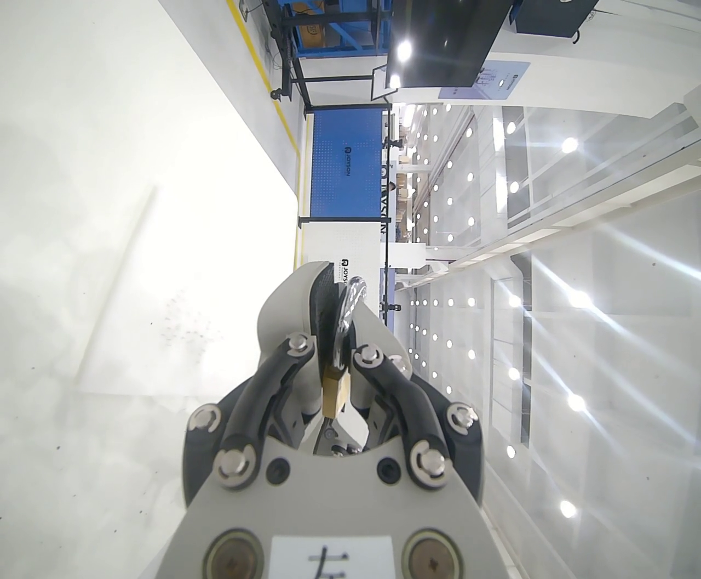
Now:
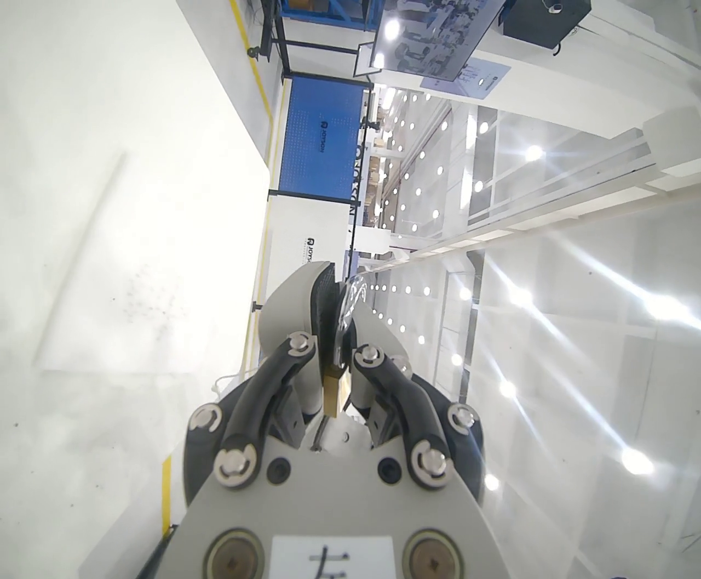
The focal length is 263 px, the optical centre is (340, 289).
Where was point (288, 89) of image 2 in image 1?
[311, 123]
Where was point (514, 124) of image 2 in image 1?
[544, 119]
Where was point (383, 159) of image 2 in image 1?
[409, 174]
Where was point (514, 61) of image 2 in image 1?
[533, 56]
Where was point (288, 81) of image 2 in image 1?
[310, 115]
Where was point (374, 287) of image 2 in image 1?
[415, 303]
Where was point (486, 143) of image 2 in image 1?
[516, 143]
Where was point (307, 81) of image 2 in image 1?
[328, 113]
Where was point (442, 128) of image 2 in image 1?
[467, 135]
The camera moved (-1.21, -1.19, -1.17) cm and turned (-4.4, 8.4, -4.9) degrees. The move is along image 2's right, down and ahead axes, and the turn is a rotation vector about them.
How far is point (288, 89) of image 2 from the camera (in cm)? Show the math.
In image 1: (311, 123)
Lens distortion: too large to triangulate
Estimated depth ~ 311.7 cm
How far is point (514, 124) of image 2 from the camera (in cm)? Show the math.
In image 1: (544, 119)
Lens distortion: too large to triangulate
Estimated depth ~ 404.5 cm
